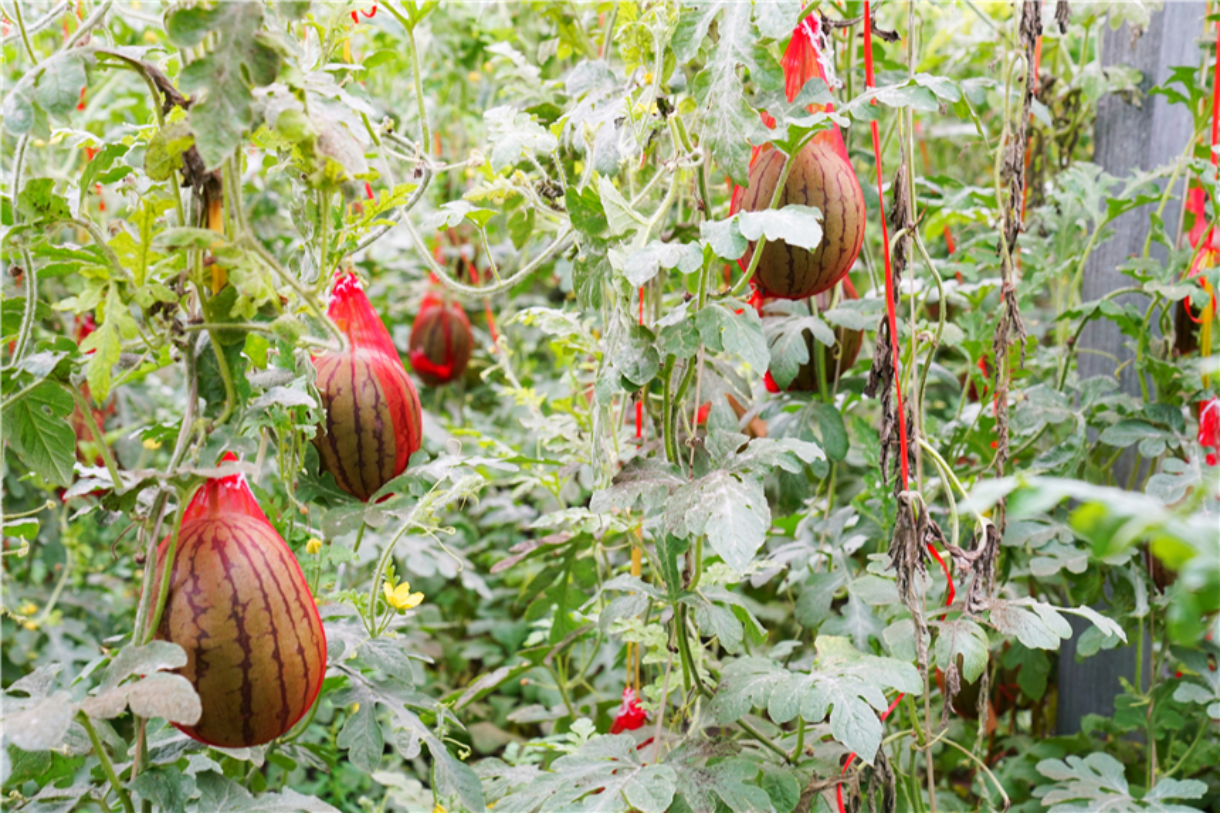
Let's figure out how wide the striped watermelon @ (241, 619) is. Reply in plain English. The striped watermelon @ (241, 619): about 4.7 inches.
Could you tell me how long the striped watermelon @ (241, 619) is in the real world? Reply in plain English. Maybe 8.5 inches.
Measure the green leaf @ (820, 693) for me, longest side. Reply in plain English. It's about 6.8 inches long.
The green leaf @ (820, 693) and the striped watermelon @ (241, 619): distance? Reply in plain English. My estimate is 19.1 inches.
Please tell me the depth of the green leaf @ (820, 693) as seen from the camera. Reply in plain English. The depth is 46.1 inches.
